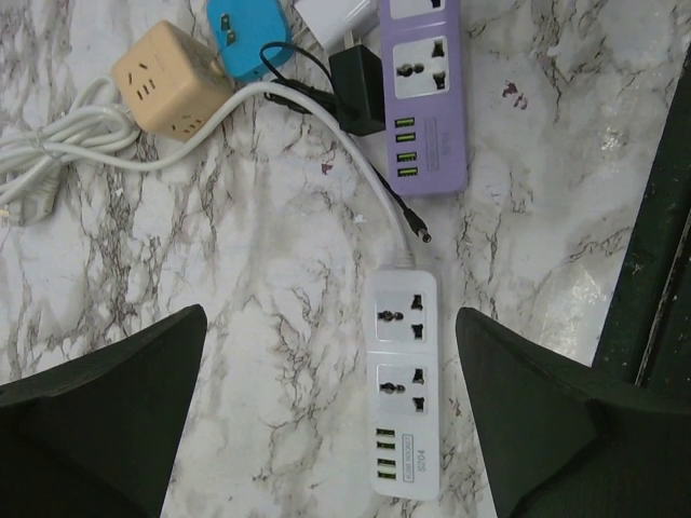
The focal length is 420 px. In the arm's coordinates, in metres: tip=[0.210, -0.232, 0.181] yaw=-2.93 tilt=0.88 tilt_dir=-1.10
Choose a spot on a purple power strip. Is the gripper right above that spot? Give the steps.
Purple power strip: pixel (425, 108)
Spot straight below the gripper: (400, 286)
Offset right in the image ~ 0.017 m
Offset up in the image ~ 0.112 m
Image right, in the arm's axes = (cos(yaw), sin(yaw)) = (cos(-2.93), sin(-2.93)) = (-0.978, -0.210)
Image up, in the arm's axes = (-sin(yaw), cos(yaw)) = (0.210, -0.978)
Move = offset right * image right + offset up * image up = 0.017 * (-0.978, -0.210) + 0.112 * (0.210, -0.978) = (0.007, -0.113) m
Goal = tip + move = (0.210, -0.232) + (0.007, -0.113) = (0.217, -0.345) m
Distance to move = sqrt(0.007**2 + (-0.113)**2) = 0.113 m
Lined up (within 0.02 m)? 0.113 >= 0.02, so no
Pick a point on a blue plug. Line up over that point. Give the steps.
Blue plug: pixel (243, 24)
Spot straight below the gripper: (400, 286)
Offset right in the image ~ -0.118 m
Offset up in the image ~ 0.191 m
Image right, in the arm's axes = (cos(yaw), sin(yaw)) = (cos(-2.93), sin(-2.93)) = (-0.978, -0.210)
Image up, in the arm's axes = (-sin(yaw), cos(yaw)) = (0.210, -0.978)
Move = offset right * image right + offset up * image up = -0.118 * (-0.978, -0.210) + 0.191 * (0.210, -0.978) = (0.156, -0.162) m
Goal = tip + move = (0.210, -0.232) + (0.156, -0.162) = (0.366, -0.394) m
Distance to move = sqrt(0.156**2 + (-0.162)**2) = 0.225 m
Lined up before the move (within 0.02 m)? 0.225 >= 0.02, so no
